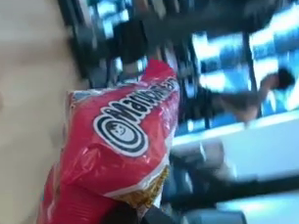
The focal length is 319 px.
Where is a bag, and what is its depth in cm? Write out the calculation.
Location: (109, 172)
Opposite edges: (58, 160), (160, 192)
Size in the image = sqrt((160 - 58)**2 + (192 - 160)**2) = 107 px
Real size ~ 3.5 cm
Depth = focal length * real size / size in the image = 319 * 3.5 / 107 = 10.4 cm
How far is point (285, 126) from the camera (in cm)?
363.1
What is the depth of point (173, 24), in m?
0.61
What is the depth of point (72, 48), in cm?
67.1
